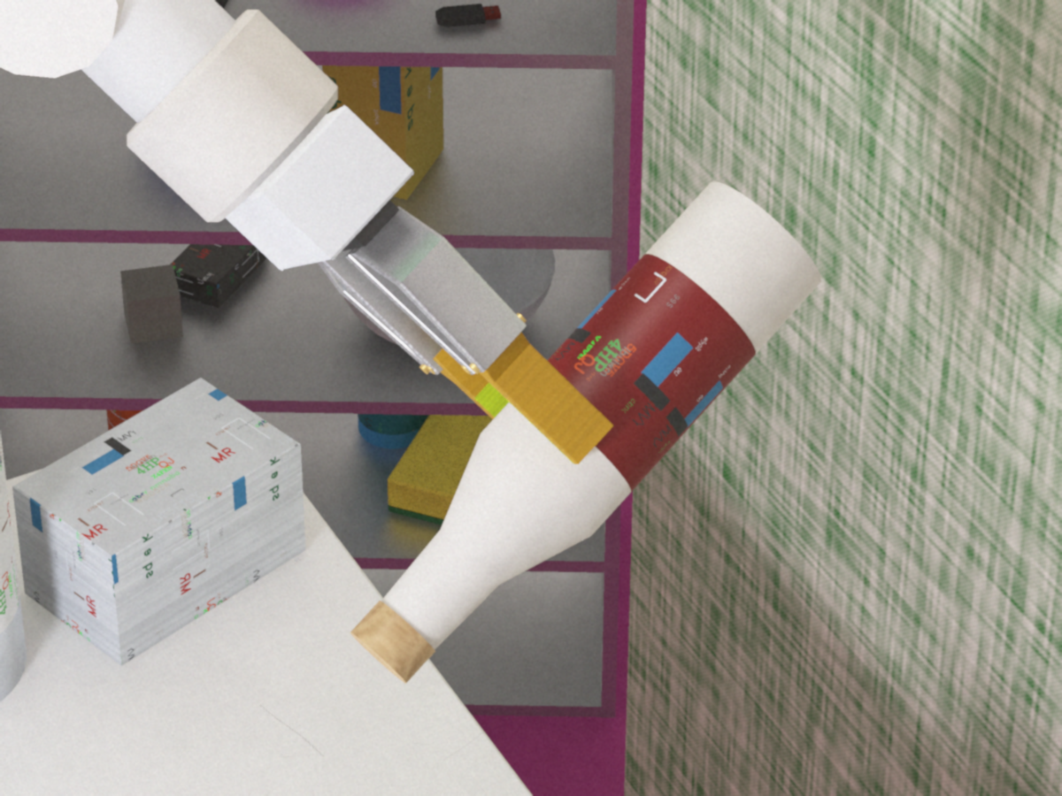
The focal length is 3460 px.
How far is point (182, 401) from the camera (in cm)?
173.1
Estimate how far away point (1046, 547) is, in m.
1.632
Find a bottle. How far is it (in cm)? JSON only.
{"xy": [629, 378], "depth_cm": 135.2}
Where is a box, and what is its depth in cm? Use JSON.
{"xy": [160, 519], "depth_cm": 166.0}
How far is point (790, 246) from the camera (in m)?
1.365
